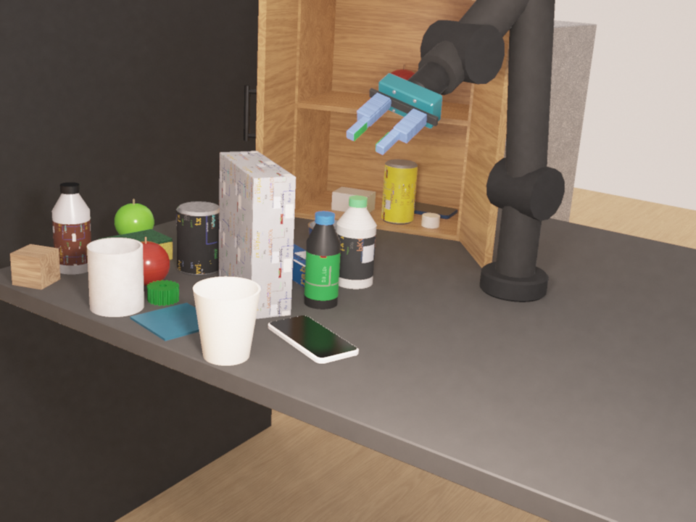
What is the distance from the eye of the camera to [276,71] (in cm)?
161.3

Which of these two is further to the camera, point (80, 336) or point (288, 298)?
point (80, 336)

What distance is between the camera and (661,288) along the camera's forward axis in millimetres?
1522

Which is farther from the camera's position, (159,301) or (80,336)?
(80,336)

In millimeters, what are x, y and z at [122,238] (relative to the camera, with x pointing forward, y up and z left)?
(1313, 33, 338)

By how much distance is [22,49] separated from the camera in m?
1.615

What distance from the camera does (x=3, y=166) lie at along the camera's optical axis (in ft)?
5.370

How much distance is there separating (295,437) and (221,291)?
1.432 metres

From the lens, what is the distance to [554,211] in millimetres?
1403

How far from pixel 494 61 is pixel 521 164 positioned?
0.577 feet

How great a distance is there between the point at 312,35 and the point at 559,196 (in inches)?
25.62

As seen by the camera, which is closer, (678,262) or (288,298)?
(288,298)

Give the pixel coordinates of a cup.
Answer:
(226, 317)

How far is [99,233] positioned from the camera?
1.870 metres

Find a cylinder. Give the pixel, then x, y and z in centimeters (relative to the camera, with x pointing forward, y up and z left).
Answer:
(431,220), at (175.0, 8.1, -16.6)

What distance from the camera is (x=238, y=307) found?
1108mm

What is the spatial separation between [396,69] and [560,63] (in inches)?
82.55

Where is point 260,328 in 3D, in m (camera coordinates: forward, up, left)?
(1.261, -0.098, 0.126)

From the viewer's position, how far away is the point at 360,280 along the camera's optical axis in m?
1.434
